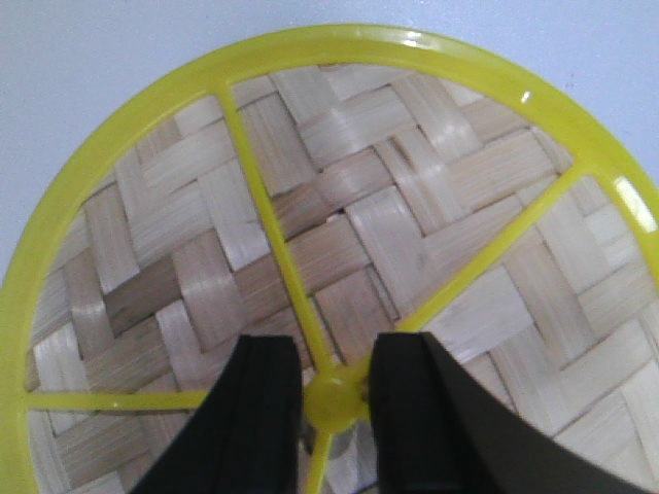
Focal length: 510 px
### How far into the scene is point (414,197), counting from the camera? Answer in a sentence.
Point (414,197) sits about 136 millimetres away.

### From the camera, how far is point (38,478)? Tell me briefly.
Around 135 millimetres.

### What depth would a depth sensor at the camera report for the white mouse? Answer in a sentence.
I don't see a white mouse.

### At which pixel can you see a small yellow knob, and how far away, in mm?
(333,401), 121 millimetres

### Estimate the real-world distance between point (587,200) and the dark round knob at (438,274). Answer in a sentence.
I'd need a view that shows the dark round knob, and this one doesn't.

